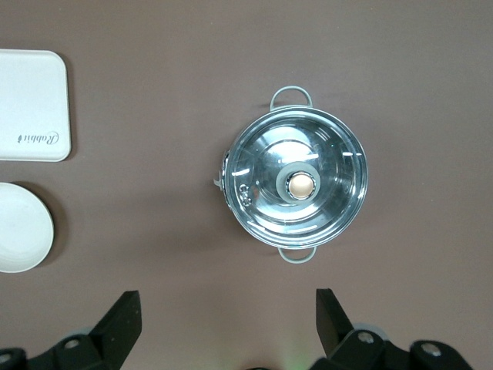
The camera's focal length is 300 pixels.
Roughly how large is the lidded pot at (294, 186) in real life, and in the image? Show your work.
Real size ≈ 24.2 cm
Edge pixels: (248, 232), (343, 123)
Apparent size = √((343 − 248)² + (232 − 123)²) = 145 px
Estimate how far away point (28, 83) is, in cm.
60.2
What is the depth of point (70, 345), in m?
0.102
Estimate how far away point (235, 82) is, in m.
0.603
